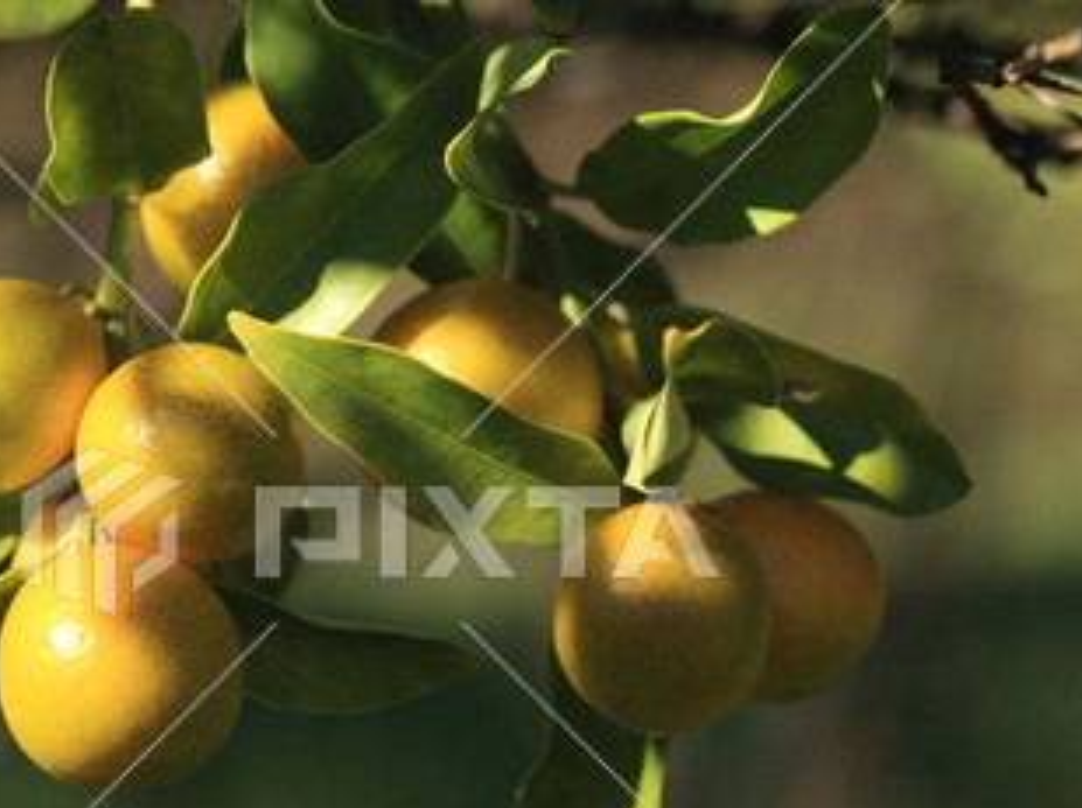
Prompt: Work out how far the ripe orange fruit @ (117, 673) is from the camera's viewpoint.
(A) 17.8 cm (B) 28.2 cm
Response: (B)

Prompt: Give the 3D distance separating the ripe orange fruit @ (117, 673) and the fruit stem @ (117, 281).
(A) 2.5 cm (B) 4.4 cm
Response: (B)

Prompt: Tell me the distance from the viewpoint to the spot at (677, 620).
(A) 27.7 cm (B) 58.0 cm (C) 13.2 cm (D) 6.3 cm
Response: (A)

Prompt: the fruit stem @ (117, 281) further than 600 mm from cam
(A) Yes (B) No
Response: (B)

